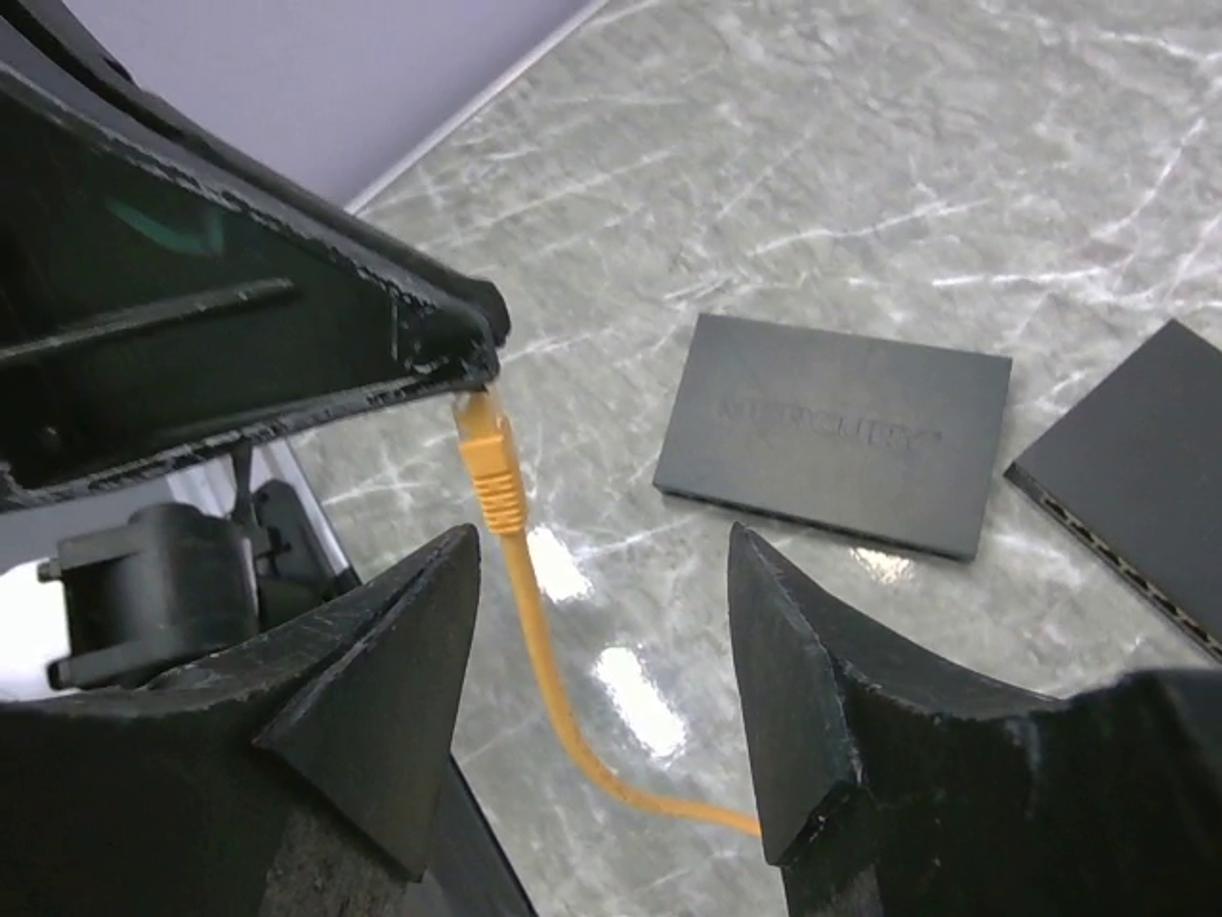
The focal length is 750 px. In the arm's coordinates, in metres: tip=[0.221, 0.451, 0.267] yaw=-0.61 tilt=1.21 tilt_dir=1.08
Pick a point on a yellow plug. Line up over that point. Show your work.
Yellow plug: at (485, 438)
Where the gripper would land: (764, 640)
Error right in the picture ≈ -0.019 m
Error up in the picture ≈ 0.020 m
Picture right, in the arm's axes = (cos(yaw), sin(yaw)) = (cos(-0.61), sin(-0.61)) = (0.820, -0.573)
Picture up, in the arm's axes = (-sin(yaw), cos(yaw)) = (0.573, 0.820)
Move = error right × picture right + error up × picture up = -0.019 × (0.820, -0.573) + 0.020 × (0.573, 0.820) = (-0.004, 0.027) m
New position = tip + move = (0.221, 0.451) + (-0.004, 0.027) = (0.217, 0.478) m
Length of the move = √((-0.004)² + 0.027²) = 0.027 m
Already lined up (within 0.02 m)? 0.027 ≥ 0.02, so no
